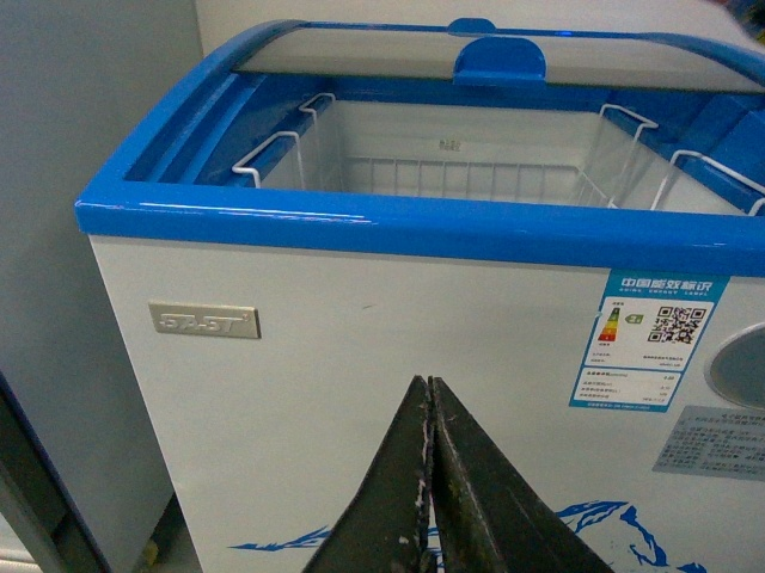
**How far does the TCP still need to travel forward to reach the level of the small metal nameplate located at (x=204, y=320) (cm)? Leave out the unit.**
16.9

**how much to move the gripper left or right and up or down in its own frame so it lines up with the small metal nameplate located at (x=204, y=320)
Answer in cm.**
11.8 left; 9.2 down

